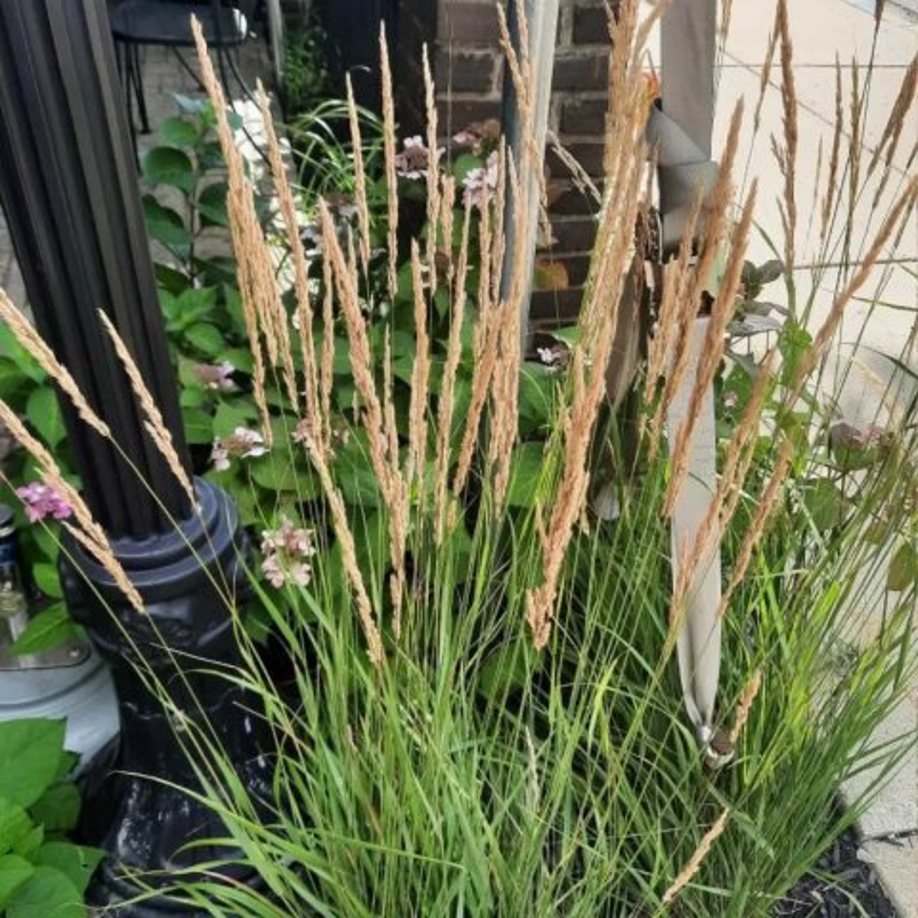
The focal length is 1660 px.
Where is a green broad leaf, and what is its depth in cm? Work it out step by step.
Position in the image: (356, 473)
Endpoints: (350, 437), (364, 505)
Size in the image = √((364 − 350)² + (505 − 437)²) = 69 px
Physical size ≈ 8.7 cm
Distance from the camera = focal length × physical size / size in the image = 1660 × 8.7 / 69 = 209.3 cm
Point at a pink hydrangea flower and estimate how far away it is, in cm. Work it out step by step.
Position in the image: (287, 555)
Endpoints: (285, 517), (287, 582)
Size in the image = √((287 − 285)² + (582 − 517)²) = 65 px
Physical size ≈ 7.4 cm
Distance from the camera = focal length × physical size / size in the image = 1660 × 7.4 / 65 = 189.0 cm
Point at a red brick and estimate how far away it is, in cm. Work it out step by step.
Position in the image: (465, 109)
Endpoints: (440, 113), (500, 106)
Size in the image = √((500 − 440)² + (113 − 106)²) = 60 px
Physical size ≈ 9.1 cm
Distance from the camera = focal length × physical size / size in the image = 1660 × 9.1 / 60 = 251.8 cm
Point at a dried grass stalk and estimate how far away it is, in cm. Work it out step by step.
Position in the image: (241, 240)
Endpoints: (196, 18), (268, 442)
Size in the image = √((268 − 196)² + (442 − 18)²) = 430 px
Physical size ≈ 39.5 cm
Distance from the camera = focal length × physical size / size in the image = 1660 × 39.5 / 430 = 152.5 cm
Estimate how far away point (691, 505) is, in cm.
180.0
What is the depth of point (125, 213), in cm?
161.8
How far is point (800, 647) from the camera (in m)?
1.84
